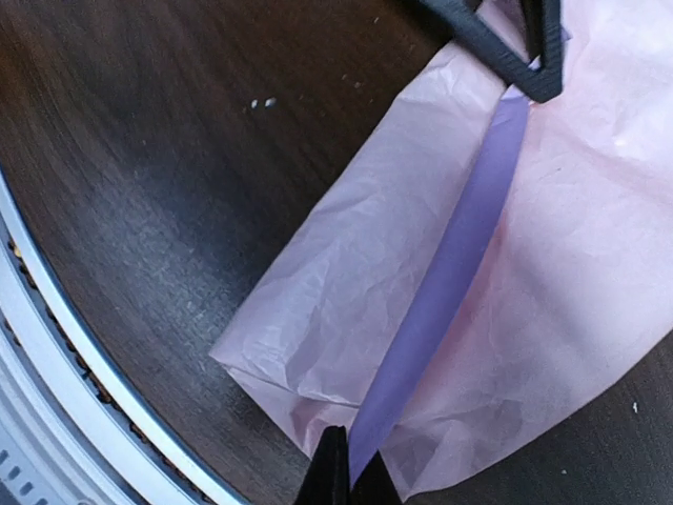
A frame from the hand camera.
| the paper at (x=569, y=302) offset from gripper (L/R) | right 0.098 meters |
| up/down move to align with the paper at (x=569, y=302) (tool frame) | up 0.013 meters |
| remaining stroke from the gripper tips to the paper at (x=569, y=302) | 0.051 meters |
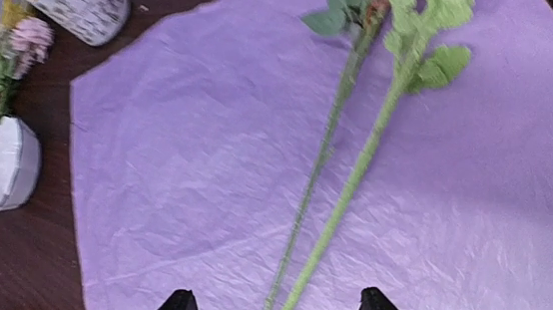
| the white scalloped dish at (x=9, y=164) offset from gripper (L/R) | left 0.358 meters |
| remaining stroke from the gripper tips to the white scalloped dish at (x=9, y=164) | 0.249 meters |
